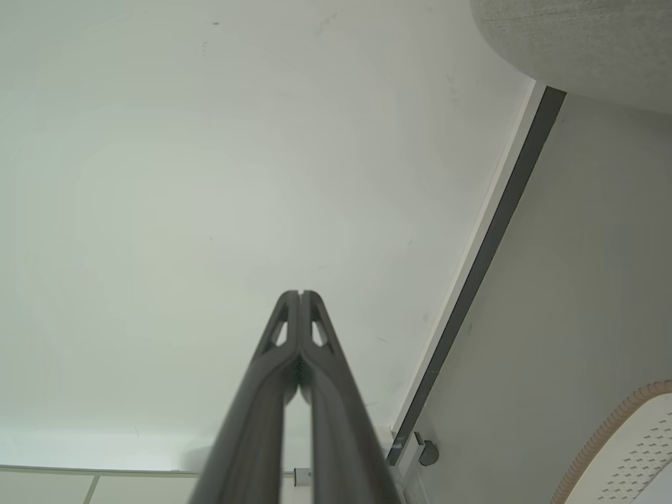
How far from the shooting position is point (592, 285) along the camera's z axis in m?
0.56

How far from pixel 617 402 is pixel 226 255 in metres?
0.69

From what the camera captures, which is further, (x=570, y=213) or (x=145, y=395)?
(x=145, y=395)

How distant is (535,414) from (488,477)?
21.2 centimetres

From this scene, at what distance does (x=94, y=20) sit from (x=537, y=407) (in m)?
0.96

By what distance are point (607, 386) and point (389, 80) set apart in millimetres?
577

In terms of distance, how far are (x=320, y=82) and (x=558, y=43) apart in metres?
0.38

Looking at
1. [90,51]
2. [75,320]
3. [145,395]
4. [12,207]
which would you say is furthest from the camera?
[145,395]

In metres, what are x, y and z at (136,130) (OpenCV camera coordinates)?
(-0.334, -0.204, 0.555)

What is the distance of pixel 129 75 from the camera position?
0.52 m

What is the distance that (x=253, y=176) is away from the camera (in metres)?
0.62

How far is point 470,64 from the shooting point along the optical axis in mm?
592

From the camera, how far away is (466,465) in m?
0.79

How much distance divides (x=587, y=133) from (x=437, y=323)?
1.578ft

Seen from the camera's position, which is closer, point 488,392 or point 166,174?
point 166,174

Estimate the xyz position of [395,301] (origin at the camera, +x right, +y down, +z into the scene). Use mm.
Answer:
(136, 117, 808)

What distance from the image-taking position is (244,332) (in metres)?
0.79

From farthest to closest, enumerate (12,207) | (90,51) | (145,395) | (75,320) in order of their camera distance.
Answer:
1. (145,395)
2. (75,320)
3. (12,207)
4. (90,51)

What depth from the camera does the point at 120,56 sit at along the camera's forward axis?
503 mm

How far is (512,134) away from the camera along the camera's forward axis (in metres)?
0.66

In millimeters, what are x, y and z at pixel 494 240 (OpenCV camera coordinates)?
(334, -23, 757)

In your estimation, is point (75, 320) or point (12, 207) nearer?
point (12, 207)

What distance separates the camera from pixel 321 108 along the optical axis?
23.12 inches
